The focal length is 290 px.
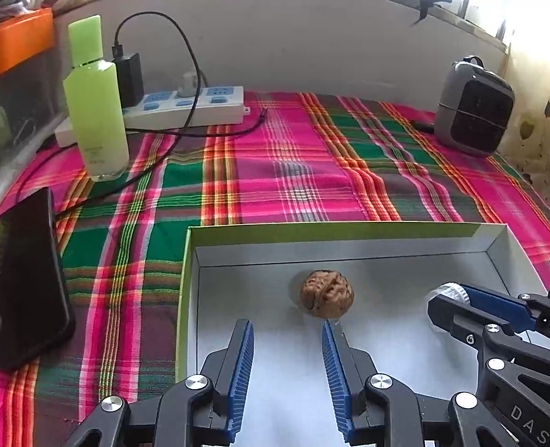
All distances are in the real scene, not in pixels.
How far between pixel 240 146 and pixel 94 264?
0.576 feet

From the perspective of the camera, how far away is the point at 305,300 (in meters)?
0.143

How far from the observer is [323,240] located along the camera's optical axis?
0.544ft

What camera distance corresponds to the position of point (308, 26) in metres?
0.409

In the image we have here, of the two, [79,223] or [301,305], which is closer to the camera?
[301,305]

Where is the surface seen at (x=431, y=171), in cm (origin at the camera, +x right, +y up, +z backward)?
(17.4, 6.3, -28.3)

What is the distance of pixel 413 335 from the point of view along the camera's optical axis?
0.477ft

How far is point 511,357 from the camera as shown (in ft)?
0.255

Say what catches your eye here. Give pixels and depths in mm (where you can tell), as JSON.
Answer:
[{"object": "plaid cloth", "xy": [310, 172], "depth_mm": 250}, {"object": "black charger", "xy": [128, 75], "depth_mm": 272}, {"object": "light green bottle", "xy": [95, 103], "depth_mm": 187}, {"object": "dark phone", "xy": [28, 278]}, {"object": "brown walnut", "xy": [327, 295], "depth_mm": 139}, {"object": "white power strip", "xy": [185, 107], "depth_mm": 299}]

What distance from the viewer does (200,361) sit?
0.129 m

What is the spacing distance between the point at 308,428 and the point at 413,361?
7.1 cm

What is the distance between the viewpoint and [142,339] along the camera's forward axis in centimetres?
13.6

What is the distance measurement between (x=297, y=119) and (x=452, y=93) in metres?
0.213

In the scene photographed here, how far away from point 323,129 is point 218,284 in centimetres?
24.0

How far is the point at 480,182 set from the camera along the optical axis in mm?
290

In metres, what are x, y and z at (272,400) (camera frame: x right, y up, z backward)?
(-0.002, -0.085, -0.118)

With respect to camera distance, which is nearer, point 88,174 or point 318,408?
point 318,408

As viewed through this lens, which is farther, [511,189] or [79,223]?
[511,189]
